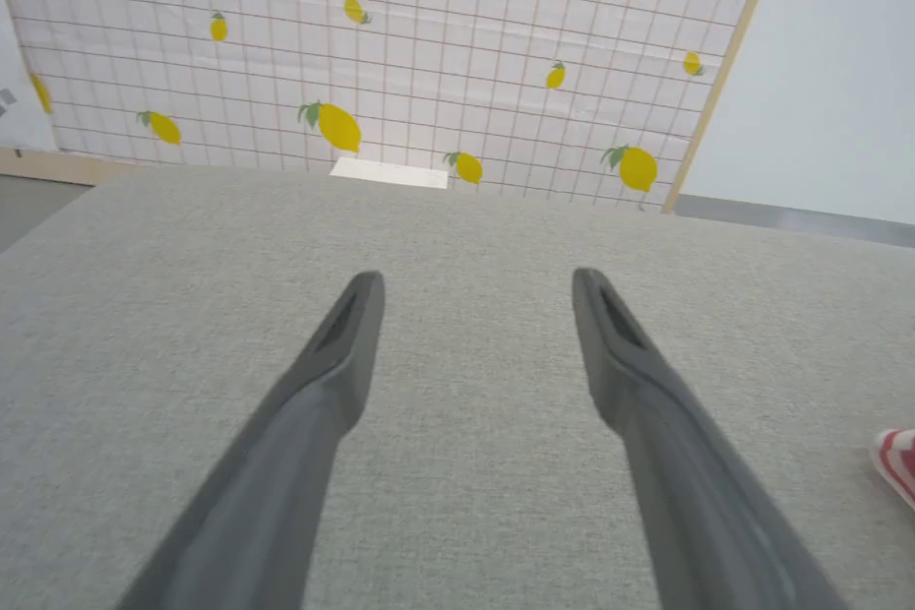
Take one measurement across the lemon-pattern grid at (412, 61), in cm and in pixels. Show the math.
Actual size ≈ 127.7 cm
Endpoints: (28, 61), (721, 61)
Size in pixels = 721 - 28 = 693 px
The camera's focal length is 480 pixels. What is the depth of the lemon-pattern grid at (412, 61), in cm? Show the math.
Depth = focal length · actual size / size in pixels = 480 · 127.7 / 693 = 88.5 cm
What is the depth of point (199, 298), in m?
0.29
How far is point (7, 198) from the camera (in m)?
0.97
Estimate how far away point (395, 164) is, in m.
0.97
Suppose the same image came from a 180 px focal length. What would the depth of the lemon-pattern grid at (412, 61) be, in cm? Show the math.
Depth = focal length · actual size / size in pixels = 180 · 127.7 / 693 = 33.2 cm
